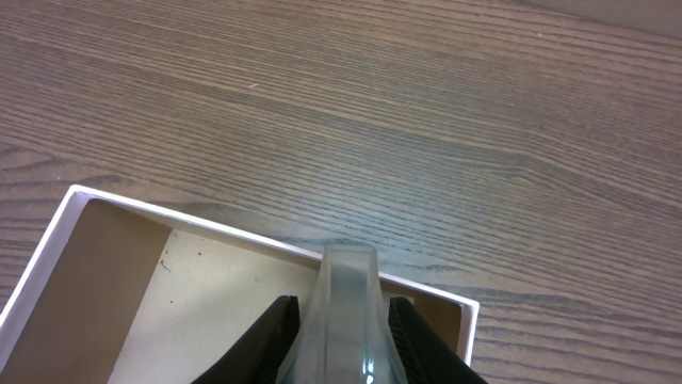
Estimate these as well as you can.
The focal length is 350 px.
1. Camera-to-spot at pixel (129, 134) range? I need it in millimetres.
269 mm.
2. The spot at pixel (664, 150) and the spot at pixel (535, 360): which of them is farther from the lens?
The spot at pixel (664, 150).
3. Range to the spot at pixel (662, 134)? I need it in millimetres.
284 mm.
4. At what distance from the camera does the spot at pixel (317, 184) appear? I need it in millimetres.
264 mm.
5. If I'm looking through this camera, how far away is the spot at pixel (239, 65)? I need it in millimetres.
290 mm.
